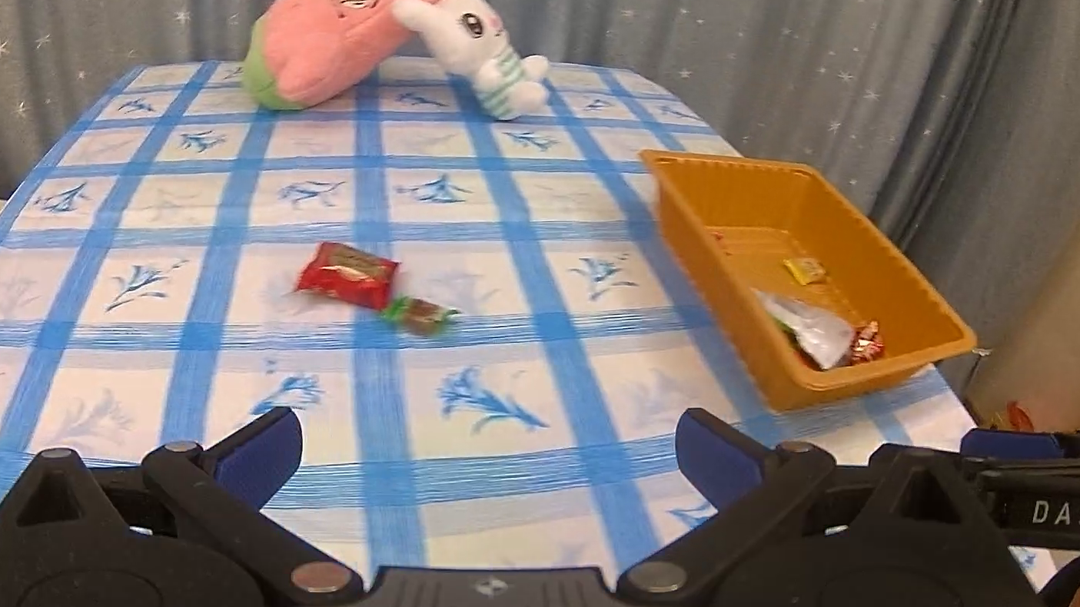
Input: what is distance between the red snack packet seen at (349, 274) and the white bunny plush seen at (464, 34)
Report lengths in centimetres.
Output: 31.5 cm.
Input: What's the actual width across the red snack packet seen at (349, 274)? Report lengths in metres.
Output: 0.035 m.
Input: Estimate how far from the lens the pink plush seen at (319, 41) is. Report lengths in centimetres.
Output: 53.5 cm.
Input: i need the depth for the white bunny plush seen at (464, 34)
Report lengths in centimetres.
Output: 55.4 cm.
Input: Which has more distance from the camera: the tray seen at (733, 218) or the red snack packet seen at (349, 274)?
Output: The tray.
